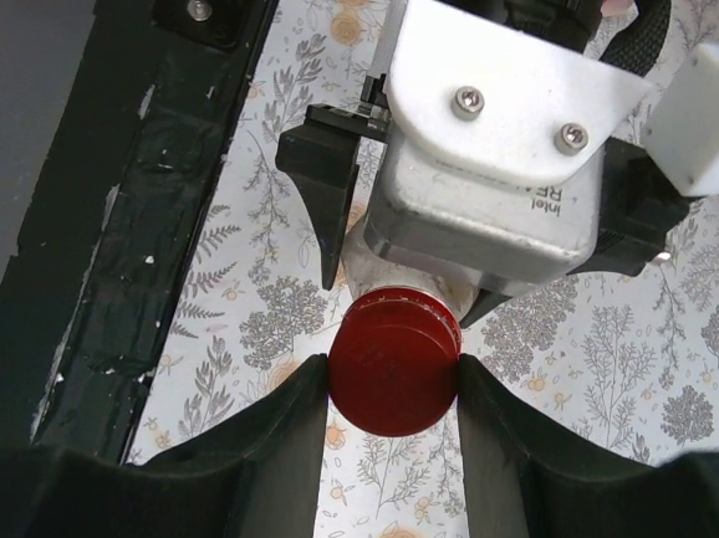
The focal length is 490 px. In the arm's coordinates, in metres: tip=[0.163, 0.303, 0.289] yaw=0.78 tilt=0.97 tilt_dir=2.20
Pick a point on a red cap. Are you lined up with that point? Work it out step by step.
Red cap: pixel (393, 354)
Going straight down, the gripper lands at: (394, 366)
Gap right in the picture ≈ -0.003 m
Gap up in the picture ≈ 0.004 m
Picture right, in the arm's axes = (cos(yaw), sin(yaw)) = (cos(0.78), sin(0.78)) = (0.711, 0.703)
Picture up, in the arm's axes = (-sin(yaw), cos(yaw)) = (-0.703, 0.711)
Move = gap right × picture right + gap up × picture up = -0.003 × (0.711, 0.703) + 0.004 × (-0.703, 0.711) = (-0.005, 0.001) m
New position = tip + move = (0.163, 0.303) + (-0.005, 0.001) = (0.158, 0.304) m
Distance to move = √((-0.005)² + 0.001²) = 0.005 m
Lined up (within 0.02 m)? 0.005 < 0.02, so yes
